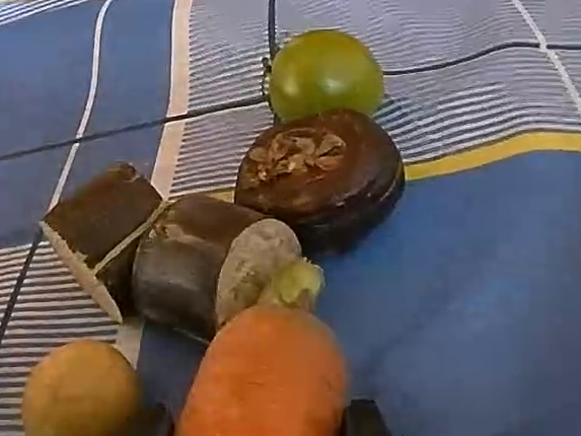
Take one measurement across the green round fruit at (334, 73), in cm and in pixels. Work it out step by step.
Actual span ~ 3.4 cm
Edge pixels: (266, 78), (383, 70)
Apparent span = sqrt((383 - 266)**2 + (78 - 70)**2) = 117 px
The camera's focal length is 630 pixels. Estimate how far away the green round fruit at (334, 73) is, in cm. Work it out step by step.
Distance from the camera = focal length * actual span / apparent span = 630 * 3.4 / 117 = 18.3 cm
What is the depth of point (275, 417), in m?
0.103
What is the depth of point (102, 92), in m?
0.235
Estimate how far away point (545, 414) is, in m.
0.110
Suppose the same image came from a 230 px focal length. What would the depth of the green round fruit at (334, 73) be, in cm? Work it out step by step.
Distance from the camera = focal length * actual span / apparent span = 230 * 3.4 / 117 = 6.7 cm
